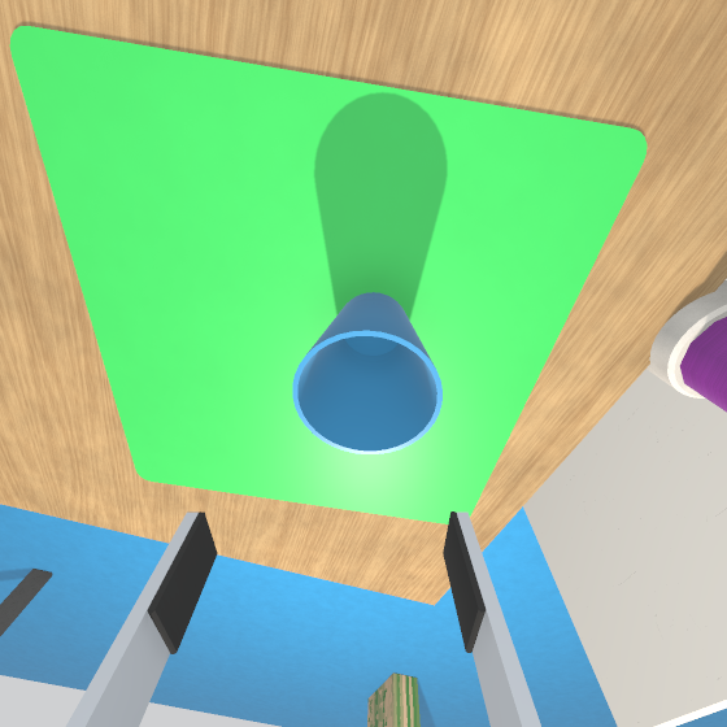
### Which of point <270, 226> and point <255, 397> is at the greater distance from the camera?
For point <270, 226> versus point <255, 397>, the deeper object is point <255, 397>.

### Of the two, point <539, 213> and point <474, 65>, which is closest to the camera?
Of point <539, 213> and point <474, 65>, the one in front from the camera's view is point <474, 65>.

### Guess how far the cup seen at <368, 381> is from the lens.
The cup seen at <368, 381> sits 0.254 m from the camera.

### What distance is point <269, 70> from the camera at?
The camera sees point <269, 70> at a depth of 0.195 m.

### How far do you reckon point <539, 213> is from the cup seen at <368, 381>?
The distance from point <539, 213> to the cup seen at <368, 381> is 0.172 m.

### What depth would a depth sensor at the camera report for point <397, 161>?
By my estimate, point <397, 161> is 0.214 m from the camera.

